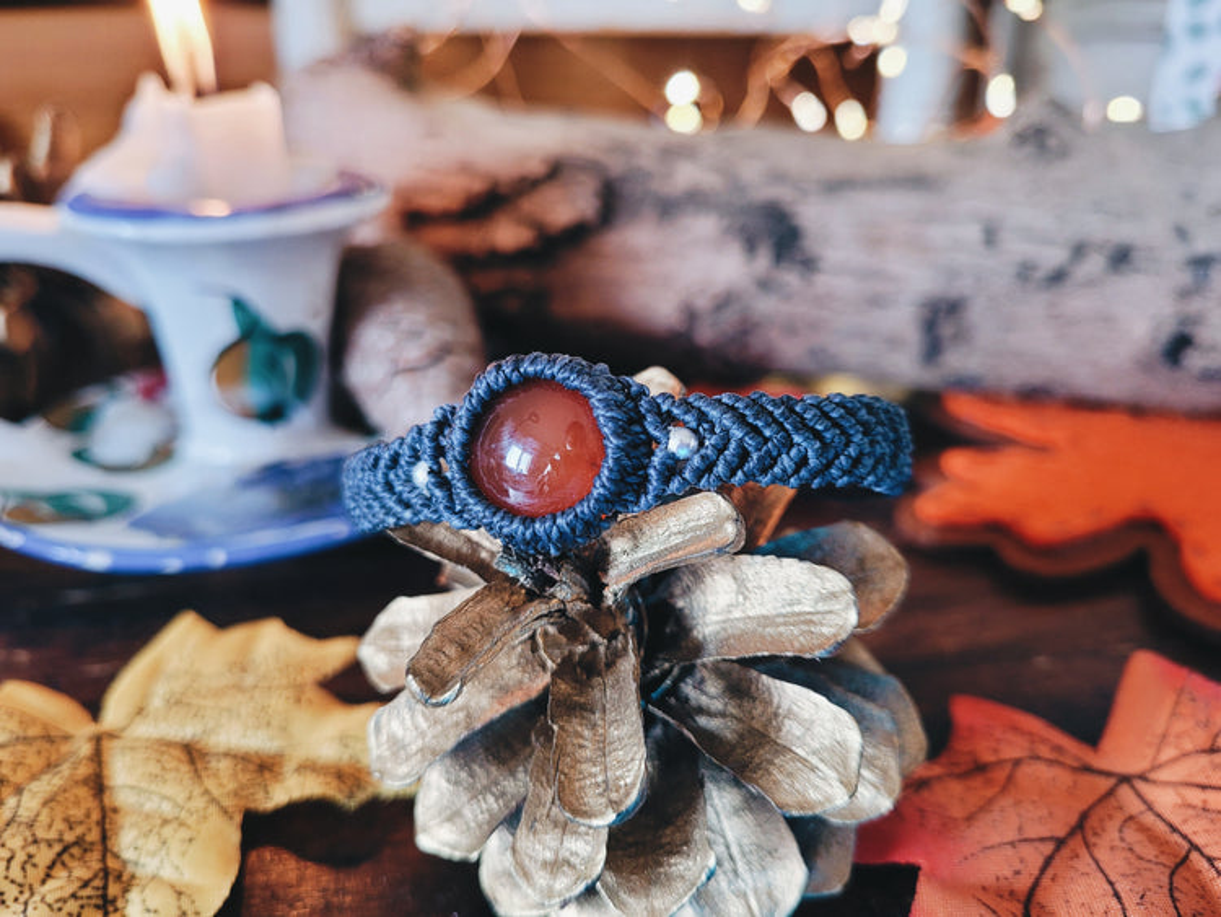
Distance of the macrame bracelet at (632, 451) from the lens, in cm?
Around 13.2 cm.
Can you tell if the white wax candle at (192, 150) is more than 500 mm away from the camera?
no
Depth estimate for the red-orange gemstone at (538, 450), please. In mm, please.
I'd say 132 mm.
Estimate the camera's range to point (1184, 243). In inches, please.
I'd say 9.5 in.
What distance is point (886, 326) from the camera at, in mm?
It's 260 mm away.
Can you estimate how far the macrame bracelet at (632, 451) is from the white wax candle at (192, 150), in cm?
I'd say 12.8 cm.
